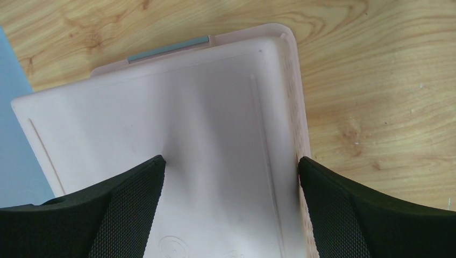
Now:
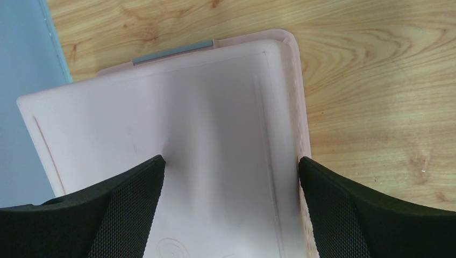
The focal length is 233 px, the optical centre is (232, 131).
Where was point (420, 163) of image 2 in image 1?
[353, 136]
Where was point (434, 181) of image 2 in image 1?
[368, 152]
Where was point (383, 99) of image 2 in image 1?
[309, 78]
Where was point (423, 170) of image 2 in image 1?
[356, 142]
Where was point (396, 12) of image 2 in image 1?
out of view
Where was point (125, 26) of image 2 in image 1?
[70, 35]
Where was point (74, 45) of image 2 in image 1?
[30, 58]
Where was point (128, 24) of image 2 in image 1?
[73, 33]
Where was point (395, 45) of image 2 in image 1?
[310, 25]
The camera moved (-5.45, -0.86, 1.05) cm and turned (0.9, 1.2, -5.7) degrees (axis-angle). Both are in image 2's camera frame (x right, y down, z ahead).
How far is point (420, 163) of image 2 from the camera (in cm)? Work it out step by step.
Match in image 1: (353, 136)
Lens distortion: small
Without the rotation = (353, 136) rotated by (-0.9, -1.2, 5.7) degrees = (346, 151)
Parallax in x = 346 - 420 = -74 px
Pixels from centre = 346 - 232 = 114 px
Depth = (focal length × move right - pixels from centre × move ahead) / parallax = (233 × (-5.45) - 114 × 1.05) / (-74) = (-1269.85 - 119.7) / (-74) = -1389.55 / (-74) = 18.8 cm
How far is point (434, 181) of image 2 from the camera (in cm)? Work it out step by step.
Match in image 1: (368, 152)
Lens distortion: small
Without the rotation = (368, 152) rotated by (-0.9, -1.2, 5.7) degrees = (359, 168)
Parallax in x = 359 - 434 = -75 px
Pixels from centre = 359 - 232 = 127 px
Depth = (focal length × move right - pixels from centre × move ahead) / parallax = (233 × (-5.45) - 127 × 1.05) / (-75) = (-1269.85 - 133.35) / (-75) = -1403.2 / (-75) = 18.7 cm
